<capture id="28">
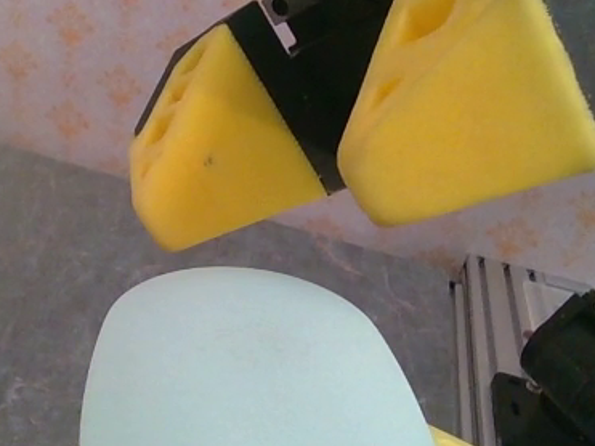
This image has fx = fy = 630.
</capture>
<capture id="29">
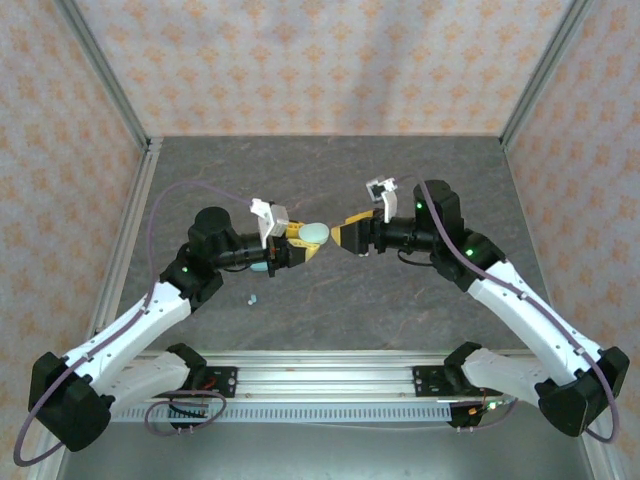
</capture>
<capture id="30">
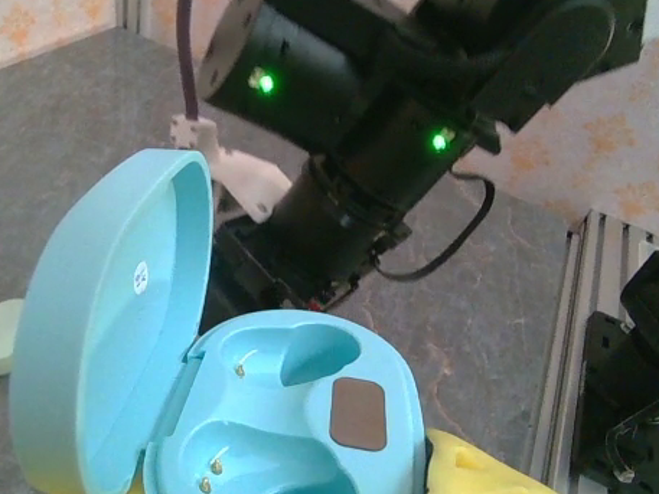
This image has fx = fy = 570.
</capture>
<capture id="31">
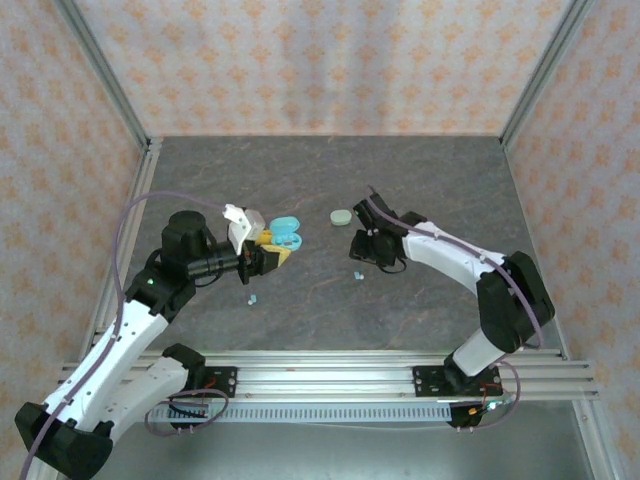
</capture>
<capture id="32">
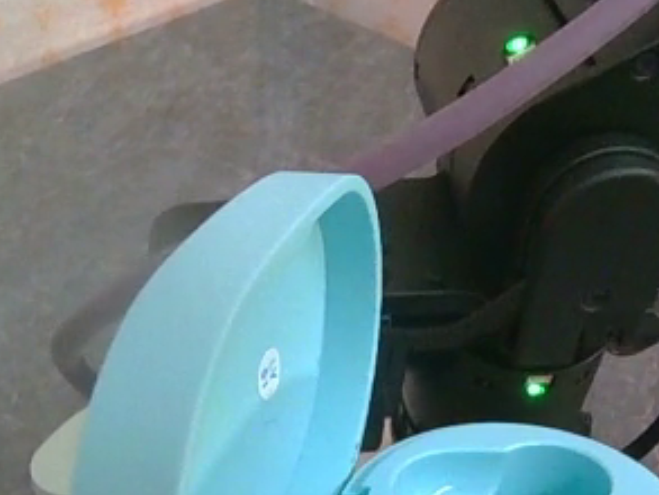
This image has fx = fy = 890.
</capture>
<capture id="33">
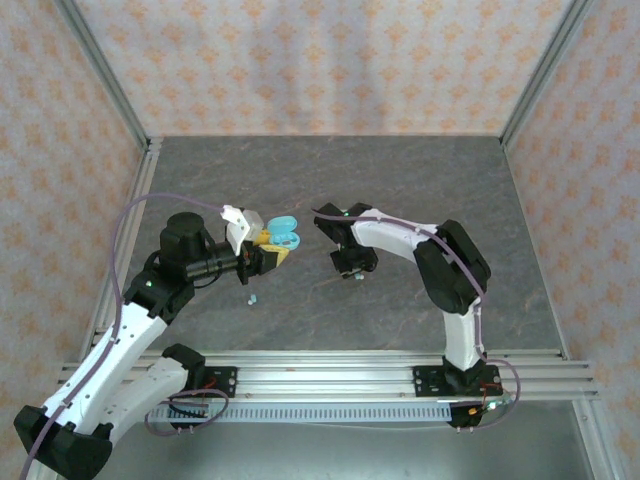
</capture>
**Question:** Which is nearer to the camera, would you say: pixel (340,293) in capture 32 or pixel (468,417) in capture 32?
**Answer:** The nearer one is pixel (340,293) in capture 32.

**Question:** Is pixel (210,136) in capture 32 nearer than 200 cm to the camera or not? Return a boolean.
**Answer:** True

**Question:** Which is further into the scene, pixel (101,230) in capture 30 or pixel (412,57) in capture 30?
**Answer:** Pixel (412,57) in capture 30 is the farther one.

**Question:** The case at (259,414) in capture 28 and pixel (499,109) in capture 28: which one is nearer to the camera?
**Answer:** Looks like the case at (259,414) in capture 28.

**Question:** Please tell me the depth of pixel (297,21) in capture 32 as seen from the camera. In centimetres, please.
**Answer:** Depth: 87.4 cm.

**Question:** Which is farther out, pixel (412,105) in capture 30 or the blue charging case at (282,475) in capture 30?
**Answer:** Probably pixel (412,105) in capture 30.

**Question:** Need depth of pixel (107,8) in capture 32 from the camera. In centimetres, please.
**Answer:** Maybe 81.0 cm.

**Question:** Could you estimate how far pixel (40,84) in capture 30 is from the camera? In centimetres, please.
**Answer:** 67.1 cm from the camera.

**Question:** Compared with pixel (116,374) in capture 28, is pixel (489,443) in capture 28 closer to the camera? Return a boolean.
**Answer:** False

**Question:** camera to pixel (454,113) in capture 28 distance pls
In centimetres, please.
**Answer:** Close to 9.5 cm.

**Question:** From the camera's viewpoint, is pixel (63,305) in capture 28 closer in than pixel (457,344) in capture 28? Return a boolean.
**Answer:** True

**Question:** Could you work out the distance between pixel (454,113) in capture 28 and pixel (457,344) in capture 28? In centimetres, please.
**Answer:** It's about 56.2 cm.

